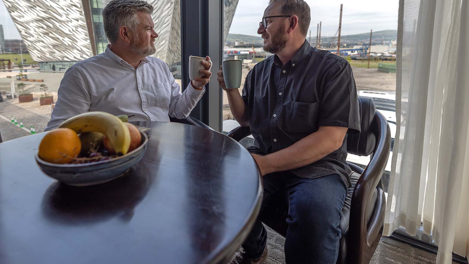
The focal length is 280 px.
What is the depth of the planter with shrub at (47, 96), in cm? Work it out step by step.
Endpoints: (44, 83), (46, 105)
Physical size ≈ 13.9 cm
Apparent size = √((46 − 44)² + (105 − 83)²) = 22 px
Depth = focal length × physical size ÷ apparent size = 280 × 13.9 ÷ 22 = 176.9 cm
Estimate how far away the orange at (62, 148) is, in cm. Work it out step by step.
Endpoints: (38, 146), (81, 146)
Physical size ≈ 9.1 cm
Apparent size = 81 − 38 = 43 px
Depth = focal length × physical size ÷ apparent size = 280 × 9.1 ÷ 43 = 59.3 cm
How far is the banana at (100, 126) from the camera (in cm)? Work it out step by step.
Endpoints: (63, 121), (127, 151)
Physical size ≈ 16.4 cm
Apparent size = √((127 − 63)² + (151 − 121)²) = 71 px
Depth = focal length × physical size ÷ apparent size = 280 × 16.4 ÷ 71 = 64.7 cm
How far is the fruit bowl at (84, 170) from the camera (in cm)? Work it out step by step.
Endpoints: (37, 164), (147, 142)
Physical size ≈ 23.7 cm
Apparent size = √((147 − 37)² + (164 − 142)²) = 112 px
Depth = focal length × physical size ÷ apparent size = 280 × 23.7 ÷ 112 = 59.2 cm
